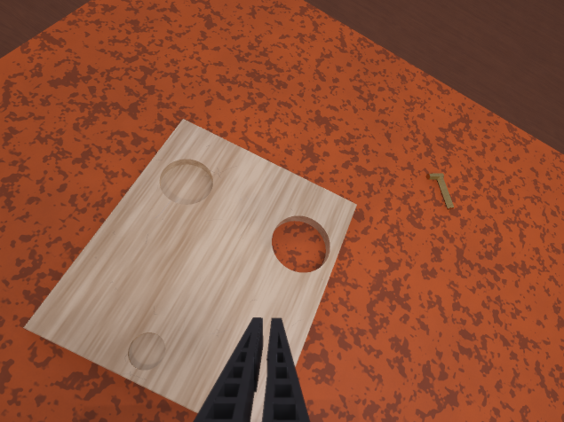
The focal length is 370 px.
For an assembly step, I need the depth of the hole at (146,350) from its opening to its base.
~0.3 centimetres
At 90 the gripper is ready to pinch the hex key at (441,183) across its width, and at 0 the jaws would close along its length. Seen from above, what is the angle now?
~80°
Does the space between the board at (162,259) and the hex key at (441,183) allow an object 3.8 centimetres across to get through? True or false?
True
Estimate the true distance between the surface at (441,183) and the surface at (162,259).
~22.5 centimetres
